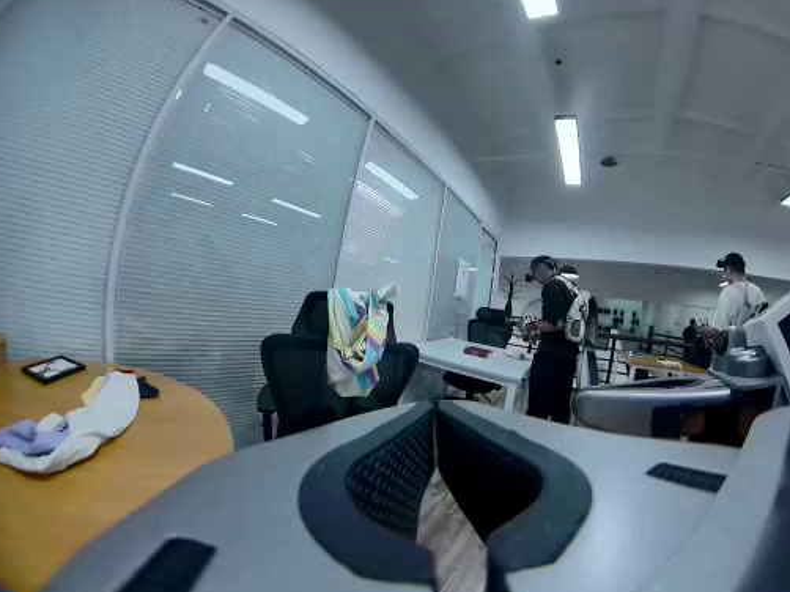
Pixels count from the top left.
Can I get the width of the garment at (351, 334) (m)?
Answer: approximately 0.154 m
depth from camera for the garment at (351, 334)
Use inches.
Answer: approximately 23.9 in
